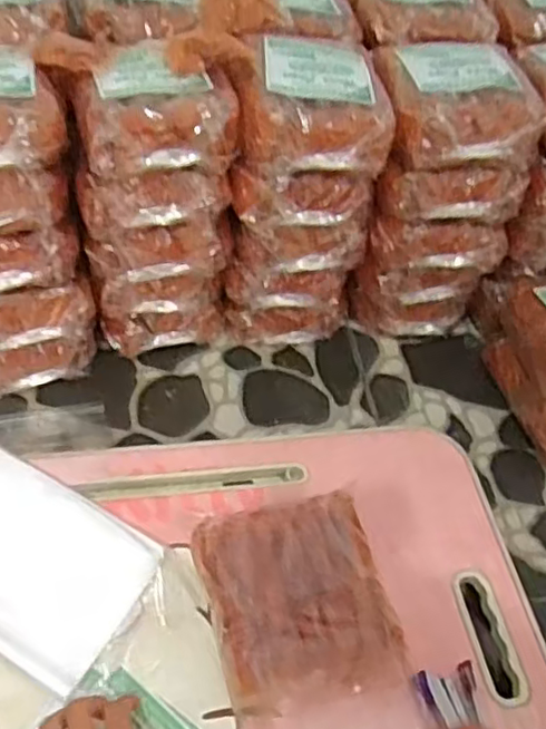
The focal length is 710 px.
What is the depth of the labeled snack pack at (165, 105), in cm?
60.1
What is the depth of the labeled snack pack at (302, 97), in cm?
62.7
